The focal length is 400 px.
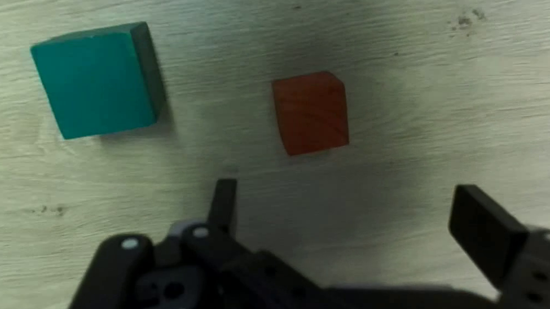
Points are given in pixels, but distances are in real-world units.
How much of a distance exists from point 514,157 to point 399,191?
9.2 cm

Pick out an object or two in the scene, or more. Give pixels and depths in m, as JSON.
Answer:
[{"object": "smaller-looking orange block", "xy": [313, 112], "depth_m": 0.253}, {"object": "green block", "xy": [95, 82], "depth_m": 0.202}]

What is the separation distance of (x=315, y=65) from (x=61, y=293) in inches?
10.25

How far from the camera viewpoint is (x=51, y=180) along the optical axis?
0.887ft

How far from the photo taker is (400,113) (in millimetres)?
290

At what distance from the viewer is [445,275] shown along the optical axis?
362mm

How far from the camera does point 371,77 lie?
276 mm

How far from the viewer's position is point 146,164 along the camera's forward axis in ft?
0.907

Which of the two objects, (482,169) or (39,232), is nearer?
(39,232)

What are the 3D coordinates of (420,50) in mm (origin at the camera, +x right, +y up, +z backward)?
(96, 70, -274)

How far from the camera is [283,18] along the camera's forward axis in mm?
252

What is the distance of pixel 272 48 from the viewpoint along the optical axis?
258 millimetres

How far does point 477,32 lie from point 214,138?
0.190 metres

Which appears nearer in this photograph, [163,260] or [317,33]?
[163,260]

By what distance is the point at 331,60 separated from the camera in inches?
10.50

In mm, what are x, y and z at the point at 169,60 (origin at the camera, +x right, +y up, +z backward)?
(-66, 59, -252)

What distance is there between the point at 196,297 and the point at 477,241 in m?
0.097

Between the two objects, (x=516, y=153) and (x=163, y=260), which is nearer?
(x=163, y=260)
